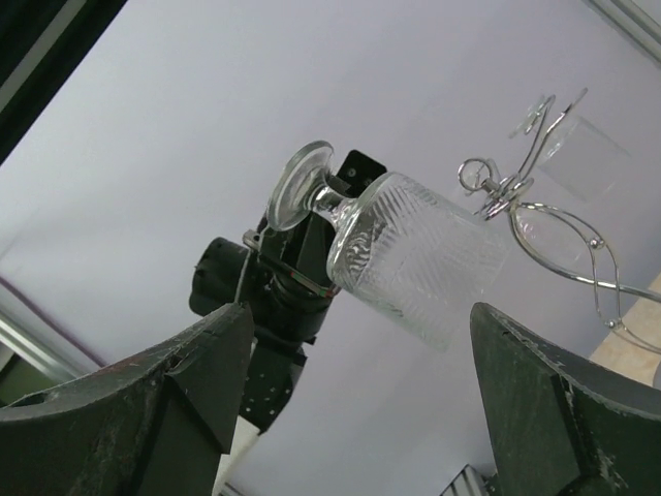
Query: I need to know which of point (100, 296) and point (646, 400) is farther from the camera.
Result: Point (100, 296).
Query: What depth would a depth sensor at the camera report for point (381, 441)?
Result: Around 76.0 cm.
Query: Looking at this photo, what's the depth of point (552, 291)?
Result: Around 72.0 cm.
